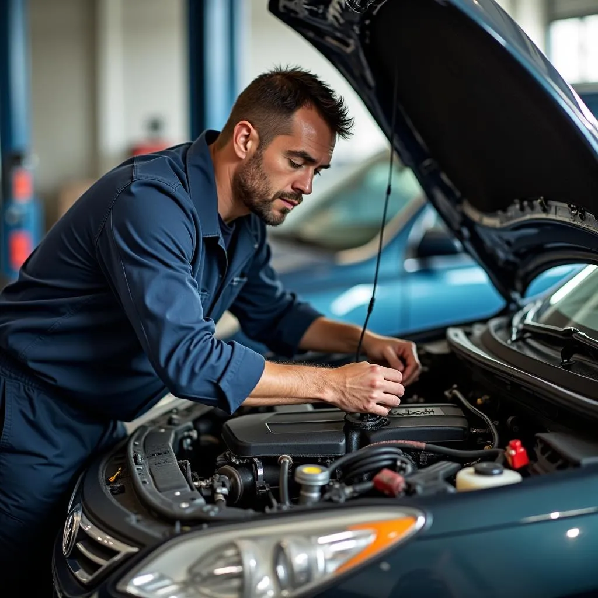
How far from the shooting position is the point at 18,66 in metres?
7.84

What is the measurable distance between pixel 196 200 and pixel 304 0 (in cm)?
72

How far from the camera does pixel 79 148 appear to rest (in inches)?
429

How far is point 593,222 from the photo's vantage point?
2.15 m

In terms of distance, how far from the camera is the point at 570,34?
408 inches

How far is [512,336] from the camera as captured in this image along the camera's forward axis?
252 cm

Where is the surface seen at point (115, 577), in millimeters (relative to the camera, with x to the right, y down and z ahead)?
(-360, 547, 1557)

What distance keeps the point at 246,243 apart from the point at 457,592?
1354 mm

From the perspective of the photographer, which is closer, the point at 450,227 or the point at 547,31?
the point at 450,227

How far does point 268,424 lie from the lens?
6.83 feet

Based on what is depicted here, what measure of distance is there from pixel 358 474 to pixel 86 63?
10168mm

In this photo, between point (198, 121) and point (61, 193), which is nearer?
point (198, 121)

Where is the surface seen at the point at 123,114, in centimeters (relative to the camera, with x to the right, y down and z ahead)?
(-241, -253, 1088)

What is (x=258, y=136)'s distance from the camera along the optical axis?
222 centimetres

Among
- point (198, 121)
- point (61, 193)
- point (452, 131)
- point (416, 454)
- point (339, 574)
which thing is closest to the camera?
point (339, 574)

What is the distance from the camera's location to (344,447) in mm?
1984

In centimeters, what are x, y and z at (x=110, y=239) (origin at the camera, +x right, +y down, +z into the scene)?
(-47, -15, 199)

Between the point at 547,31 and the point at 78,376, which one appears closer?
the point at 78,376

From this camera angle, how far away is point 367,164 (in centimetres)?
504

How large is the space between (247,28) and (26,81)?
11.9ft

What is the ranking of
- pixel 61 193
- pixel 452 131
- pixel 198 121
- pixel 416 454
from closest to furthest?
1. pixel 416 454
2. pixel 452 131
3. pixel 198 121
4. pixel 61 193

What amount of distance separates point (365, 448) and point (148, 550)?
56 cm

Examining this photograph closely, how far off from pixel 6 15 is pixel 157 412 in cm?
656
